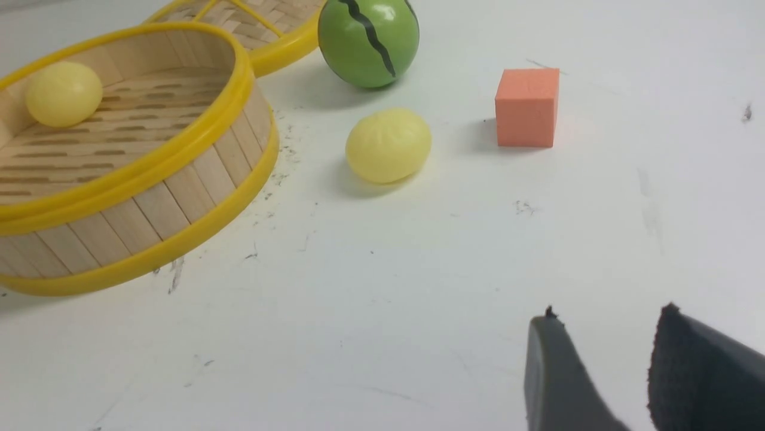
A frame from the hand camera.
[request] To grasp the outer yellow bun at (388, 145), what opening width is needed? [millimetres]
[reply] 52mm
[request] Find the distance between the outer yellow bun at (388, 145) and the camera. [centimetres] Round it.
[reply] 31cm
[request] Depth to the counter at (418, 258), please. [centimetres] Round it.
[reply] 29cm
